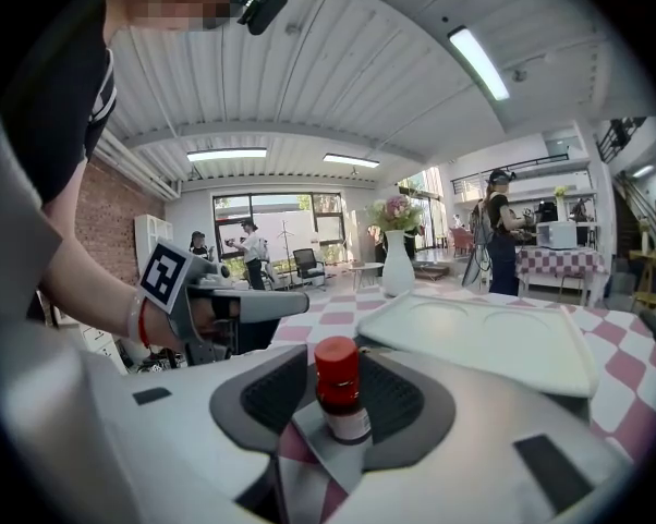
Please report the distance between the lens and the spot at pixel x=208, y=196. 11.0 ft
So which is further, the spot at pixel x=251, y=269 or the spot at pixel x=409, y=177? The spot at pixel x=409, y=177
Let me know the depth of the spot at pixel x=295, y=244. 14.3 ft
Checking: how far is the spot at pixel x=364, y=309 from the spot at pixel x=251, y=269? 8.6 ft
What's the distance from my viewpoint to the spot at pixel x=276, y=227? 13.7 ft
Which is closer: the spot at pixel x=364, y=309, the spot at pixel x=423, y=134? The spot at pixel x=364, y=309
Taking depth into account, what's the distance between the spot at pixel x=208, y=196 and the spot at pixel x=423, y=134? 16.0 ft
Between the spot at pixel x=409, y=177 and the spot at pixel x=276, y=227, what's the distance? 12.4 ft
